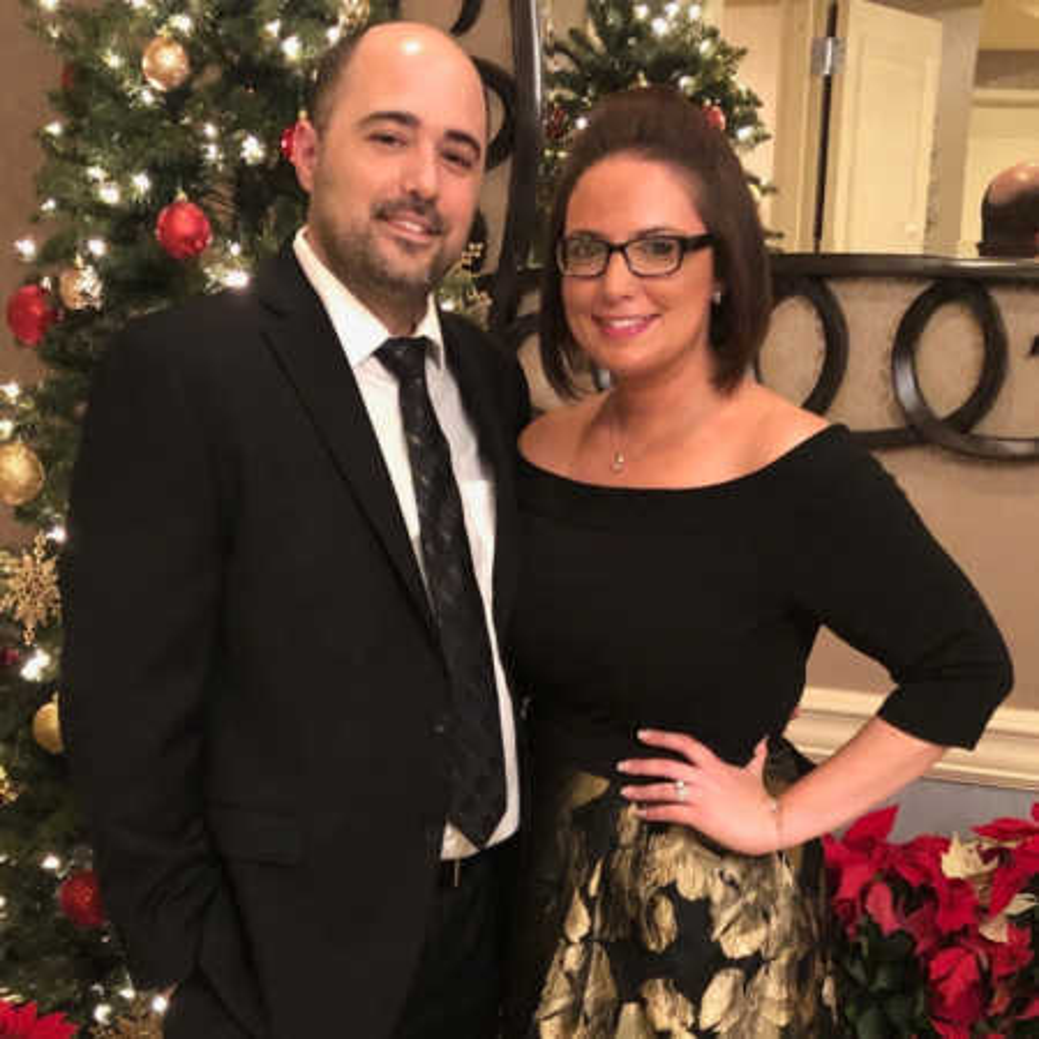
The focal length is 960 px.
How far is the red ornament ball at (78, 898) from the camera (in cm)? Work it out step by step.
Edges: (82, 869), (83, 927)
True size: about 11.3 cm
Apparent size = sqrt((83 - 82)^2 + (927 - 869)^2) = 58 px
Distance = focal length * true size / apparent size = 960 * 11.3 / 58 = 187.0 cm
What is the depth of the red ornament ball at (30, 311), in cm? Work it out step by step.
Edges: (30, 282), (30, 347)
True size: about 12.8 cm
Apparent size = 347 - 282 = 65 px
Distance = focal length * true size / apparent size = 960 * 12.8 / 65 = 189.0 cm
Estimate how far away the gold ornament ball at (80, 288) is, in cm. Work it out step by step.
Edges: (80, 266), (80, 310)
True size: about 8.4 cm
Apparent size = 310 - 266 = 44 px
Distance = focal length * true size / apparent size = 960 * 8.4 / 44 = 183.3 cm
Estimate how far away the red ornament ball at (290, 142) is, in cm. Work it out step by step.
Edges: (294, 123), (289, 162)
True size: about 7.3 cm
Apparent size = sqrt((294 - 289)^2 + (162 - 123)^2) = 39 px
Distance = focal length * true size / apparent size = 960 * 7.3 / 39 = 179.7 cm
